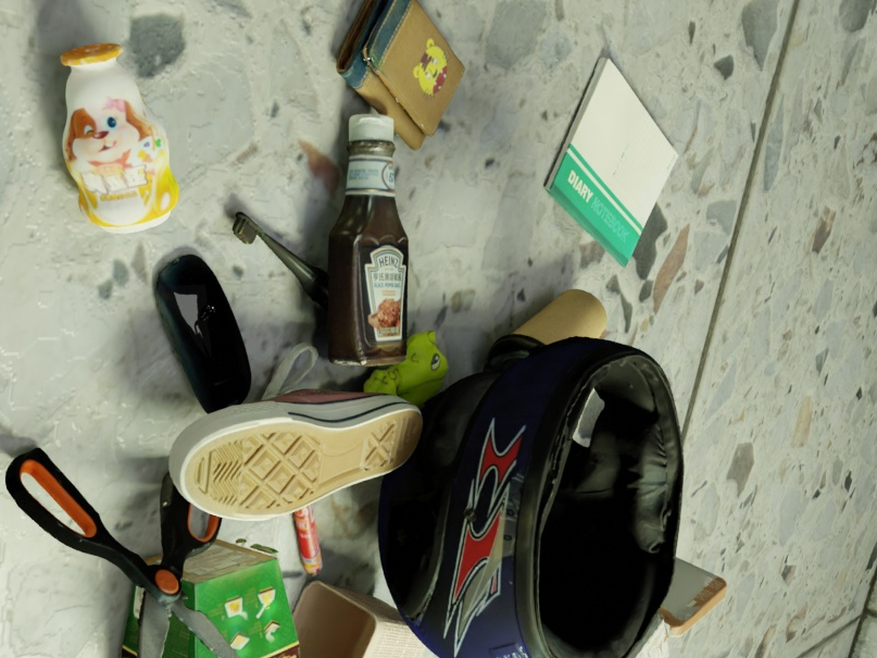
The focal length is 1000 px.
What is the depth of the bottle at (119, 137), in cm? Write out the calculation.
Edges: (89, 45), (136, 232)
Real size ≈ 11.8 cm
Apparent size = √((136 - 89)² + (232 - 45)²) = 193 px
Distance = focal length × real size / apparent size = 1000 × 11.8 / 193 = 61.1 cm
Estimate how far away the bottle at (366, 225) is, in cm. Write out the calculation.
Edges: (368, 114), (366, 368)
Real size ≈ 20.2 cm
Apparent size = √((368 - 366)² + (368 - 114)²) = 254 px
Distance = focal length × real size / apparent size = 1000 × 20.2 / 254 = 79.5 cm
